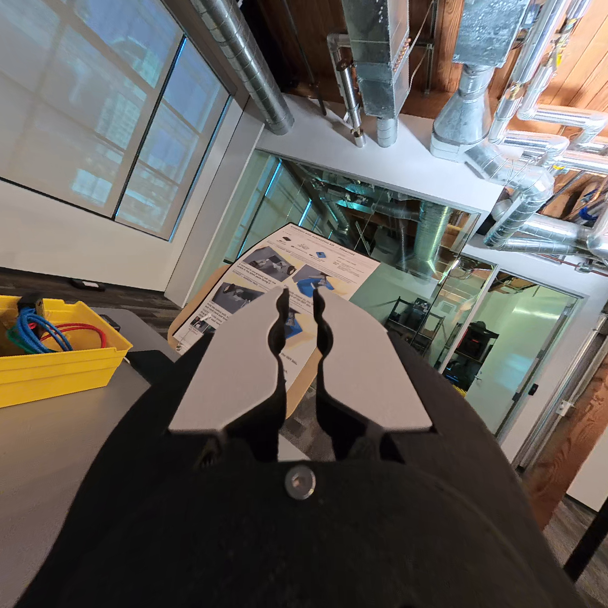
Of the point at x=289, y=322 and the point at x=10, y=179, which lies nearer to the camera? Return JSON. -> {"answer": "point at x=289, y=322"}
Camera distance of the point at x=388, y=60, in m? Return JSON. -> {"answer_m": 1.82}
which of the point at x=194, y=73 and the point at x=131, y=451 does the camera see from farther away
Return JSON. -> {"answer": "point at x=194, y=73"}
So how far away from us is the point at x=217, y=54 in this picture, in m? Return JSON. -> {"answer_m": 2.85}
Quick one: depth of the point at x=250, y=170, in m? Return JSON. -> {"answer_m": 3.62}
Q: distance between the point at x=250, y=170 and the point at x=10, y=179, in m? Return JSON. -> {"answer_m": 2.41}
